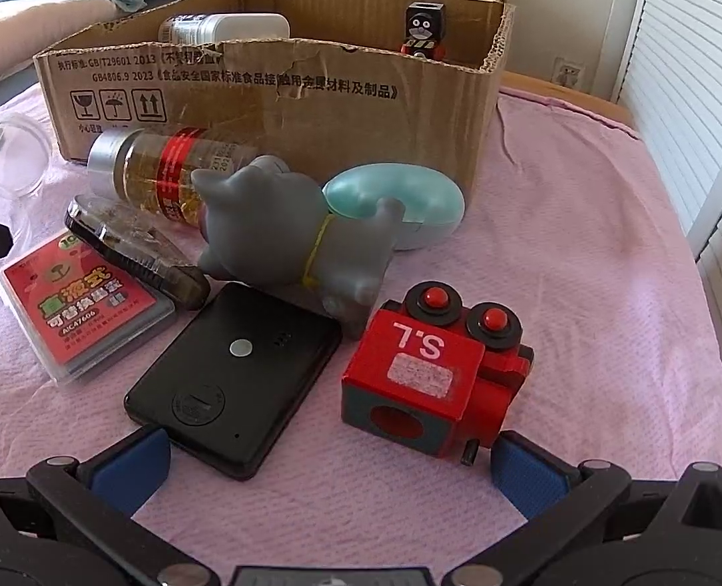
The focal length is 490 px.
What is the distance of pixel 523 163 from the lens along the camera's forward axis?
0.941ft

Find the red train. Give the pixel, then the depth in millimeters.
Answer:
[432, 378], 138 millimeters

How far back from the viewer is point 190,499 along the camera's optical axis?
0.430 feet

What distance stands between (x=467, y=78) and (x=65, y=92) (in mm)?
216

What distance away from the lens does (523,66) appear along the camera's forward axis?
1.174 metres

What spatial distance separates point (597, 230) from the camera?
24.1cm

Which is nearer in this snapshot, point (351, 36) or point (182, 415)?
point (182, 415)

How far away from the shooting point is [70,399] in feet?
0.497

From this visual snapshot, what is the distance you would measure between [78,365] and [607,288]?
0.727ft

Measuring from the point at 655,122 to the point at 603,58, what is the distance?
0.379 metres

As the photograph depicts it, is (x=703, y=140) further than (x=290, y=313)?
Yes

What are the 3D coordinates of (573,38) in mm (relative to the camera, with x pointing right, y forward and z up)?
(555, 1081, 660)

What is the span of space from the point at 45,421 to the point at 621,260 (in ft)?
0.852

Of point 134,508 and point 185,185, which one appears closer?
point 134,508

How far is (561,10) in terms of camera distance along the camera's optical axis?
3.421 ft

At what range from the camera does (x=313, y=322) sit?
0.174 meters

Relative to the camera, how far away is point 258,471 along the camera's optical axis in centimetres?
14.0

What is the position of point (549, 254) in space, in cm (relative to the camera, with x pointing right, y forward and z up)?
(8.9, 22.3, 1.9)
